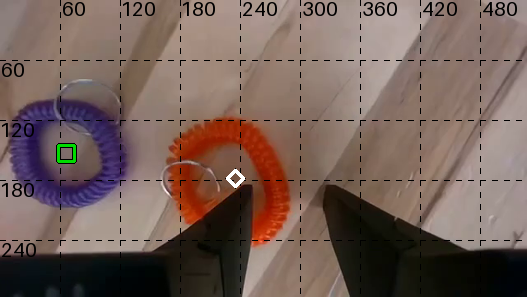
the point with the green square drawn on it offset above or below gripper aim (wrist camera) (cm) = up 1.1
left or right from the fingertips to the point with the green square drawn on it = left
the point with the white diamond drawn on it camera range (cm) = 11.3
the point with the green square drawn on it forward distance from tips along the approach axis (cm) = 1.8
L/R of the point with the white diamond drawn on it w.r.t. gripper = left
